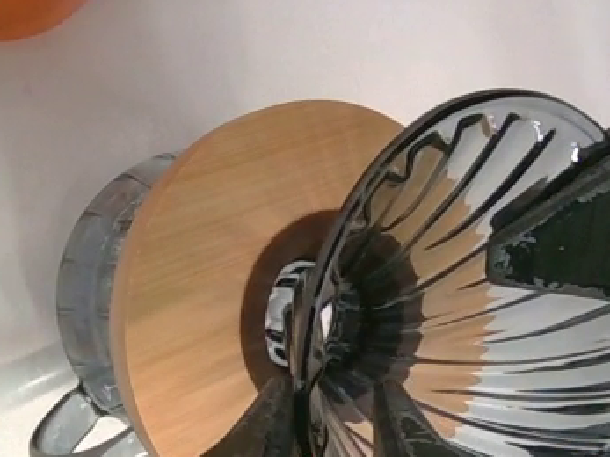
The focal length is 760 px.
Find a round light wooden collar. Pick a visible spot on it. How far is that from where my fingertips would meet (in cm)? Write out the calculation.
Where the fingertips would meet: at (335, 392), depth ≈ 14.9 cm
Round light wooden collar: at (238, 210), depth ≈ 19.2 cm
Forward = object depth - fingertip depth = 19.2 - 14.9 = 4.3 cm
Right of the fingertips ≈ -2.5 cm
Down from the fingertips ≈ -4.1 cm
Straight-line distance = √(forward² + right² + down²) = √(4.3² + (-2.5)² + (-4.1)²) = 6.4 cm
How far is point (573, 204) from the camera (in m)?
0.17
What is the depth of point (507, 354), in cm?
19.9
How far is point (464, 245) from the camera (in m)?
0.19
